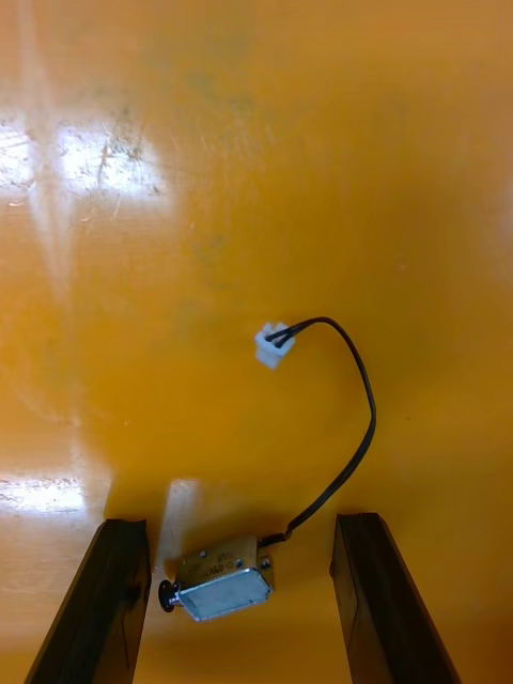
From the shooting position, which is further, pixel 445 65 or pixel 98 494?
pixel 98 494

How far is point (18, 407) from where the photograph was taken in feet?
0.28

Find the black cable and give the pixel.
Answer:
[370, 433]

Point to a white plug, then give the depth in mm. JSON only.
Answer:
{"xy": [271, 345], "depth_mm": 86}

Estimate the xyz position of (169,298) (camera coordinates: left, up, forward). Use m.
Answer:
(0.015, 0.006, 0.082)

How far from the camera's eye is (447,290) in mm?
84

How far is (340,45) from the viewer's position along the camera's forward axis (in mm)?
70

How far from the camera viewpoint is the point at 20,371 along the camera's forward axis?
0.277 ft

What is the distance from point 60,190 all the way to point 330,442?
0.07 metres

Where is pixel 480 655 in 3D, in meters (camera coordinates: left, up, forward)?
(-0.065, -0.090, 0.116)

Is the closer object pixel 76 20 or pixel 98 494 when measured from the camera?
pixel 76 20

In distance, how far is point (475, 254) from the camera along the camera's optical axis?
0.270ft

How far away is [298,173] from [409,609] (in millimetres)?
80

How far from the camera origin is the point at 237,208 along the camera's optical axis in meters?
0.08

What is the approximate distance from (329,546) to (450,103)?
99 millimetres

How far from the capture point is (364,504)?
0.325 feet

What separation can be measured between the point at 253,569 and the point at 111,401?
49 mm

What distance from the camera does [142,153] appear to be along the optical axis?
74mm
